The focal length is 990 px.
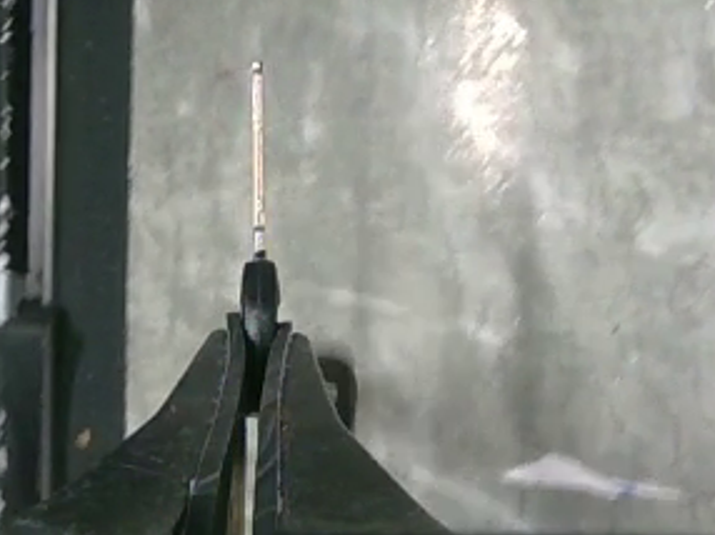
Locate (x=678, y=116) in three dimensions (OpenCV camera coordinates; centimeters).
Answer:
(6.8, -3.2, 21.2)

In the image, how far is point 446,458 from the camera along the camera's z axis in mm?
232

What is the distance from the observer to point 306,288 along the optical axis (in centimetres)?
24.4

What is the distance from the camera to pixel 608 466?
21.8 centimetres

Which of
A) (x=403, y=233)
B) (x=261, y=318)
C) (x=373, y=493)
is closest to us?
(x=373, y=493)

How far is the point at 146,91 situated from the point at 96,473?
0.186m

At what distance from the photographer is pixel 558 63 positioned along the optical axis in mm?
221

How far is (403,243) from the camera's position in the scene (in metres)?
0.235

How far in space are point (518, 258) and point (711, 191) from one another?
43 millimetres

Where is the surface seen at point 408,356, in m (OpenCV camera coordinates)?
(0.012, 0.021, 0.235)

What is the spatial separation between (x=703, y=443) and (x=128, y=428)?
144 millimetres

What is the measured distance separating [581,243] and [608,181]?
0.049 feet

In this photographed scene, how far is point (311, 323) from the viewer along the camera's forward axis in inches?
9.60

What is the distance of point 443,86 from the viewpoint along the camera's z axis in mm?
231

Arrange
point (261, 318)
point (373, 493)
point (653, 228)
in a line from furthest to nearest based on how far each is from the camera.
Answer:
point (653, 228)
point (261, 318)
point (373, 493)

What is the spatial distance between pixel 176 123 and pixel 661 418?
0.459 ft

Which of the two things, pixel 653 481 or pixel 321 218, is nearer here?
pixel 653 481

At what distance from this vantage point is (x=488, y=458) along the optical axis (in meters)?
0.228

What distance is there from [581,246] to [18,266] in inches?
6.27

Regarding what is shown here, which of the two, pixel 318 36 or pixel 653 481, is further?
pixel 318 36

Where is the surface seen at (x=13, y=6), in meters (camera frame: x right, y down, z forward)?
(-0.100, -0.076, 0.277)

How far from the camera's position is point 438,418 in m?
0.232
